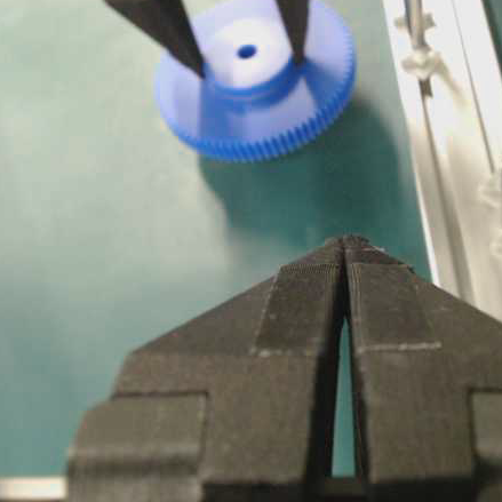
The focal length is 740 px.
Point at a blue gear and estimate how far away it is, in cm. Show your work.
Location: (259, 106)
Edges: (156, 94), (354, 61)
Span in pixels = √((354 − 156)² + (94 − 61)²) = 201 px
Actual span ≈ 11.3 cm
Depth = focal length × actual span ÷ span in pixels = 740 × 11.3 ÷ 201 = 41.6 cm
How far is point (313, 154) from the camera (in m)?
0.456
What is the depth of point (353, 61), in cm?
40.6
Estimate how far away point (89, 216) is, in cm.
46.1
